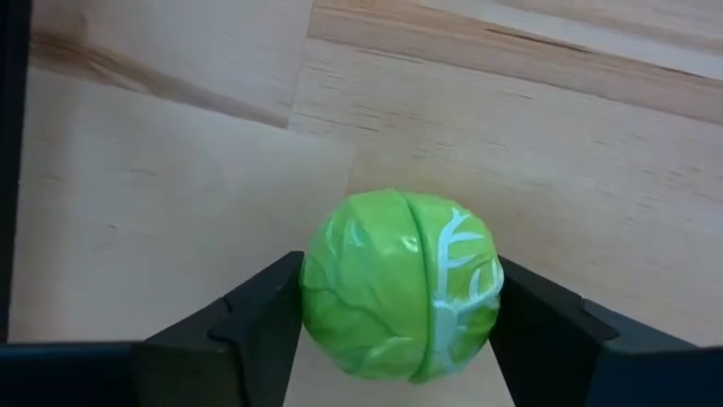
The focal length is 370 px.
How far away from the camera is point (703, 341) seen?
12.4 centimetres

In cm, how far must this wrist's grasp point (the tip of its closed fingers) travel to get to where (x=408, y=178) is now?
3.0

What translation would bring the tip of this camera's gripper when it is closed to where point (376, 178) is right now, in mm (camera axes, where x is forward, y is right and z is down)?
(10, -6, -29)

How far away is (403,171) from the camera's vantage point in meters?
0.119

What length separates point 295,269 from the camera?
9.2cm

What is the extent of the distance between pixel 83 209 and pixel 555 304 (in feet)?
0.486

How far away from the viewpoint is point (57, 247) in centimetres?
13.0

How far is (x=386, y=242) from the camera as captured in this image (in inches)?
3.40

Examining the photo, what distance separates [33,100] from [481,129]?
148 millimetres

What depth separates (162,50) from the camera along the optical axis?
0.116 m

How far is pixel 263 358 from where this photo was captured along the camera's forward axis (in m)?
0.070

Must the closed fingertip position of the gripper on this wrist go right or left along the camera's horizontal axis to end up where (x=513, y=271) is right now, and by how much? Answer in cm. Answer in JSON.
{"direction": "right", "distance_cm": 2.7}

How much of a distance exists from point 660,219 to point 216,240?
147 mm

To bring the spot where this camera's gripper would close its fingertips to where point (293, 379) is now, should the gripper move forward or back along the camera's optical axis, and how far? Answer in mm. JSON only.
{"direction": "forward", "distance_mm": 25}

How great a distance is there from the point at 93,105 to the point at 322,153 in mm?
78

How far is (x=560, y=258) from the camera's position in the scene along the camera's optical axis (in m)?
0.121

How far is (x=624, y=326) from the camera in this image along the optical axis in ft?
0.208

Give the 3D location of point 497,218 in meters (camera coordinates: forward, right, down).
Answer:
(0.120, 0.044, 0.004)

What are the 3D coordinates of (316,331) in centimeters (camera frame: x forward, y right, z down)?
(9.1, -1.2, 3.1)

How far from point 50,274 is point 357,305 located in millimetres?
122

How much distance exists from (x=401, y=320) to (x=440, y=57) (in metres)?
0.079

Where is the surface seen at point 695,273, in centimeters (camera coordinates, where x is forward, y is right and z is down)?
(12.0, 10.9, 2.2)
